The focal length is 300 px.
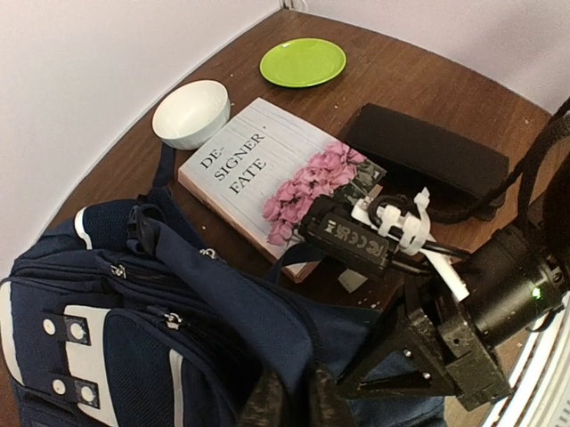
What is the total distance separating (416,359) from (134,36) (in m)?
0.60

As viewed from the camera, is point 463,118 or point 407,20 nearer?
point 463,118

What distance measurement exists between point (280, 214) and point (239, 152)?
0.11 metres

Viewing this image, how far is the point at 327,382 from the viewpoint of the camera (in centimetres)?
7.8

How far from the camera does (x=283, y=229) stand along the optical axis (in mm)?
319

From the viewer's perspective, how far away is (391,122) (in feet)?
1.22

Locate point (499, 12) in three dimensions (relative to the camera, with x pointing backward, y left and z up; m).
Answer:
(-0.349, -0.363, 0.368)

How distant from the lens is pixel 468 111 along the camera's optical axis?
0.40 meters

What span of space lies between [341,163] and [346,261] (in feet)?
0.68

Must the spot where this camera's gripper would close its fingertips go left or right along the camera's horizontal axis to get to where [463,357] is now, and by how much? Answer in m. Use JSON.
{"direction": "right", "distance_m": 0.076}

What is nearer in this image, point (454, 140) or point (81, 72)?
point (454, 140)

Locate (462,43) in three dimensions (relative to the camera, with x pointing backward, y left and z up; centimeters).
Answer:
(-43.8, -32.5, 34.2)

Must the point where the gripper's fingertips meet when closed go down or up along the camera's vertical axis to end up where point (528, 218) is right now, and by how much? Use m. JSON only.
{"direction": "up", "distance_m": 0.055}

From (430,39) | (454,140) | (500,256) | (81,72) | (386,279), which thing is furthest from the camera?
(430,39)

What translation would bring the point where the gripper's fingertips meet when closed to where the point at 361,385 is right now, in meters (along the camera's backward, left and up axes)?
(-0.050, -0.036, -0.035)

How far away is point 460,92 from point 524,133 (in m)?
0.13

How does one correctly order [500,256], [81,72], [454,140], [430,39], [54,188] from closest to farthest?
[500,256] < [454,140] < [81,72] < [54,188] < [430,39]

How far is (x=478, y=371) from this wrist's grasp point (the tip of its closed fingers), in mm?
90

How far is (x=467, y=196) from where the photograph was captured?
315 millimetres

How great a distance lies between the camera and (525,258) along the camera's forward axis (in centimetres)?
12.0

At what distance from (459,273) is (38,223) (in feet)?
2.14

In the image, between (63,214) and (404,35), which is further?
(404,35)

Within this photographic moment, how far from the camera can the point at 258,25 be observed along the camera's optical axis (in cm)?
59.4

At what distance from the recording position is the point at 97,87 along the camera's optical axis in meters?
0.42

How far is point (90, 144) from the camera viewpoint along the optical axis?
0.46 meters

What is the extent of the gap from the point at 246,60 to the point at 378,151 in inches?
14.04

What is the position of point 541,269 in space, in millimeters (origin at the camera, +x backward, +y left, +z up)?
(-113, -124, -23)
